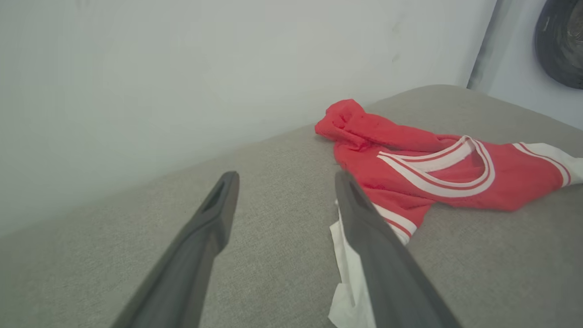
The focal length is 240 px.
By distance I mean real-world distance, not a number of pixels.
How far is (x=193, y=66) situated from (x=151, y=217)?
1.062 feet

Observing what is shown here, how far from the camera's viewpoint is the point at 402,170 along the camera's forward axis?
0.908ft

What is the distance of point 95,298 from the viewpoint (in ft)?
0.786

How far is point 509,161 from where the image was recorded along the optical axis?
30.1 centimetres

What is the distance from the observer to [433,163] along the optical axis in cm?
30.9

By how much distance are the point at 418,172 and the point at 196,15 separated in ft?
1.547

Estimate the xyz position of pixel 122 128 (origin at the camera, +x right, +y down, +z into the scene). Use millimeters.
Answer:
(-348, -72, 492)

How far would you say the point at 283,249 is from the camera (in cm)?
26.5

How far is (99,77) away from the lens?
1.410 ft

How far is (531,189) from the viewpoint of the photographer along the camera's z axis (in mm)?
279

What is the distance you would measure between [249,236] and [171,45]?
401 millimetres

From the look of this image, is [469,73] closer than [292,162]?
No

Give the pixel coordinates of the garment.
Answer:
[425, 164]

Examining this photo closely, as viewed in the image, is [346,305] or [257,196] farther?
[257,196]

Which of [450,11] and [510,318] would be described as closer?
[510,318]

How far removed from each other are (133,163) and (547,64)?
1378 mm

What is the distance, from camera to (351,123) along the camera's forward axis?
0.390m

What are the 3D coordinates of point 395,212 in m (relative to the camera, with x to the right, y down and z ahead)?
(0.108, 0.051, 0.252)
